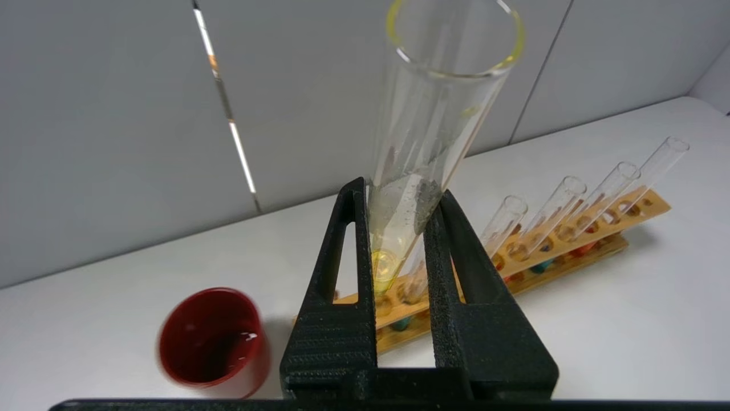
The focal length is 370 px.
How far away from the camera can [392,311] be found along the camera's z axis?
0.313 m

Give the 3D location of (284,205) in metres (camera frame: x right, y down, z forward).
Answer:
(-0.103, 0.004, 0.497)

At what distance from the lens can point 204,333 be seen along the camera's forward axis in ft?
1.138

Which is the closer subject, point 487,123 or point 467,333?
point 467,333

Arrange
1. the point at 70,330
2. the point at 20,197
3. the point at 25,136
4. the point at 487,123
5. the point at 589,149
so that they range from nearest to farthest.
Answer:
the point at 25,136 → the point at 20,197 → the point at 70,330 → the point at 487,123 → the point at 589,149

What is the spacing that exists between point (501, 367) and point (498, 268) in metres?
0.307

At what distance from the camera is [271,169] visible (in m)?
0.438

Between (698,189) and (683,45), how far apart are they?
22.0cm

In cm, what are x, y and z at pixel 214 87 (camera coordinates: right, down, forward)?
(-13.5, -10.6, 33.8)

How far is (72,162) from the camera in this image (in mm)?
341

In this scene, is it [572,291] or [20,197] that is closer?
[20,197]

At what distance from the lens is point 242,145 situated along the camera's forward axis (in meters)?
0.398

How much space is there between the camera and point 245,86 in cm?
34.9

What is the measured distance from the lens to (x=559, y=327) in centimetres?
40.0

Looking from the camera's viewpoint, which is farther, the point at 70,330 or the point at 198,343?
the point at 70,330

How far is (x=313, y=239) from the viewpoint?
46.1 centimetres

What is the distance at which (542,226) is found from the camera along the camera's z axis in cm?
36.6

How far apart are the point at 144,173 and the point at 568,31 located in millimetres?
514

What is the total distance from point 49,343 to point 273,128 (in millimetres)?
321

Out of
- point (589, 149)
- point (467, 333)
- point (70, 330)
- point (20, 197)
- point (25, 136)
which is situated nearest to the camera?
point (467, 333)

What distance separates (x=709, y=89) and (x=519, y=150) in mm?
390

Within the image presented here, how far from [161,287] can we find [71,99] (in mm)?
216

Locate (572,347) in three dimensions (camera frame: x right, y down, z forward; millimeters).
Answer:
(224, 153, 387)
